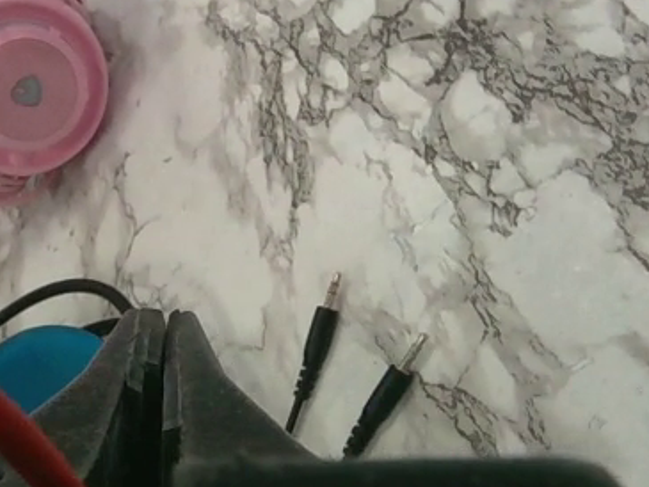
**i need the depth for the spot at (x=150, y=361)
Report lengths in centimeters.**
11.0cm

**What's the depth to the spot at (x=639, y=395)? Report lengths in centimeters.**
22.7cm

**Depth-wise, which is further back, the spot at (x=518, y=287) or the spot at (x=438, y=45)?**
The spot at (x=438, y=45)

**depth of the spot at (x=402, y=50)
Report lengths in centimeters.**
32.3cm

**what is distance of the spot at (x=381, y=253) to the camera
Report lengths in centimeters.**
29.2cm

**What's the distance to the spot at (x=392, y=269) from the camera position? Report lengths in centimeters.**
28.7cm

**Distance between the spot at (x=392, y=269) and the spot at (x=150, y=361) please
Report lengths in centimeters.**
18.4cm

